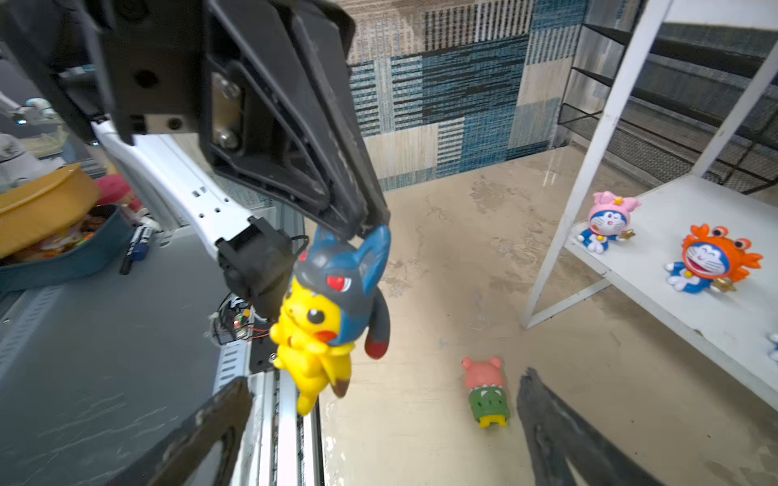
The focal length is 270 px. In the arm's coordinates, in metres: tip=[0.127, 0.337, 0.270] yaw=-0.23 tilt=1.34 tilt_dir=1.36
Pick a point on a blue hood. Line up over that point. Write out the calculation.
Blue hood: pixel (351, 301)
Going straight down, the gripper lands: below the picture
Gap right in the picture: about -0.009 m
Gap up in the picture: about 0.021 m
Picture right, in the arm's axes = (cos(yaw), sin(yaw)) = (cos(-0.23), sin(-0.23)) = (0.974, -0.228)
Picture up, in the arm's axes = (-sin(yaw), cos(yaw)) = (0.228, 0.974)
Move = gap right * picture right + gap up * picture up = -0.009 * (0.974, -0.228) + 0.021 * (0.228, 0.974) = (-0.004, 0.023) m
New position = tip + move = (0.127, 0.337) + (-0.004, 0.023) = (0.123, 0.360) m
Length of the move = sqrt((-0.004)^2 + 0.023^2) = 0.023 m
Lined up before moving (within 0.02 m)? 0.023 >= 0.02, so no
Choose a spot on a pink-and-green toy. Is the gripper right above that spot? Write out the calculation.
Pink-and-green toy: pixel (486, 391)
Going straight down, the gripper lands: below the picture
Gap right in the picture: about 0.093 m
Gap up in the picture: about 0.086 m
Picture right, in the arm's axes = (cos(yaw), sin(yaw)) = (cos(-0.23), sin(-0.23)) = (0.974, -0.228)
Picture up, in the arm's axes = (-sin(yaw), cos(yaw)) = (0.228, 0.974)
Move = gap right * picture right + gap up * picture up = 0.093 * (0.974, -0.228) + 0.086 * (0.228, 0.974) = (0.110, 0.063) m
New position = tip + move = (0.127, 0.337) + (0.110, 0.063) = (0.237, 0.400) m
Length of the move = sqrt(0.110^2 + 0.063^2) = 0.127 m
Lined up (within 0.02 m)? 0.127 >= 0.02, so no
